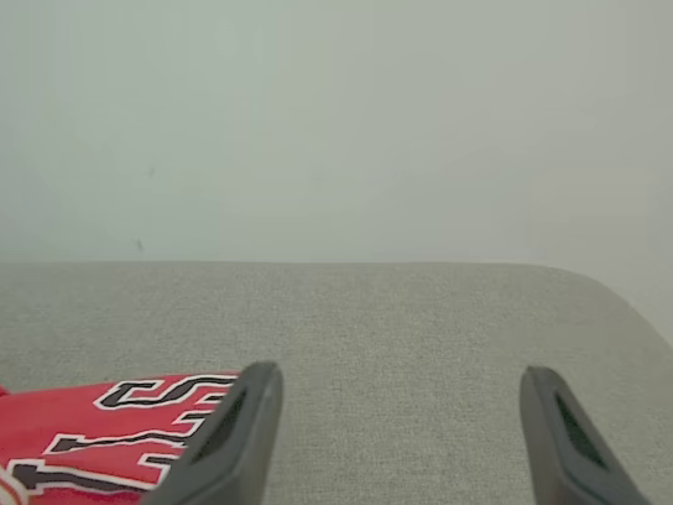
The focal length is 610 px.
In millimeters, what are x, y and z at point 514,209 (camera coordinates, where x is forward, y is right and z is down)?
(728, 215, -52)

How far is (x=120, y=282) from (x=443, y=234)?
41.4 centimetres

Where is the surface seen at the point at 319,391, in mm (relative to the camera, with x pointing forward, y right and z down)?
(325, -9, 74)

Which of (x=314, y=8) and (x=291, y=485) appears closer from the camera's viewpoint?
(x=291, y=485)

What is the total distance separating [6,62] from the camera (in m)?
0.631

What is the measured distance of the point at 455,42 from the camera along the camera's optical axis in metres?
0.632

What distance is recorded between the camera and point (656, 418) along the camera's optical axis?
0.328 m

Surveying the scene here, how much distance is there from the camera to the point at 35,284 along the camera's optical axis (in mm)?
438

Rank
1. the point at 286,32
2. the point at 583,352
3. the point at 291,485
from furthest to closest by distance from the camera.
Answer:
the point at 286,32 → the point at 583,352 → the point at 291,485

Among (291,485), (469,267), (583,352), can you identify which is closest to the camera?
(291,485)

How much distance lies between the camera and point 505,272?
49.0 centimetres

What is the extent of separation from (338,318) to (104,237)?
1.400 ft

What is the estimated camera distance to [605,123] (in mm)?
679

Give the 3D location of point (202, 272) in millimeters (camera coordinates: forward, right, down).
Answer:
(457, -97, 15)

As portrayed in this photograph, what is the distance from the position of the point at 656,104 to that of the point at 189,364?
0.599 metres

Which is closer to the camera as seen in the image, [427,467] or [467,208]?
[427,467]

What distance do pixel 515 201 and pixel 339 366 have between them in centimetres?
44.9

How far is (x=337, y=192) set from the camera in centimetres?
71.0

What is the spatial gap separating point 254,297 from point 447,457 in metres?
0.183

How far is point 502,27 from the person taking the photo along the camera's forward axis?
62.7cm

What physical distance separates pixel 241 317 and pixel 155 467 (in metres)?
0.174

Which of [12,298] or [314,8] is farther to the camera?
[314,8]

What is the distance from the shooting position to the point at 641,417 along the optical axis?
32.7 centimetres
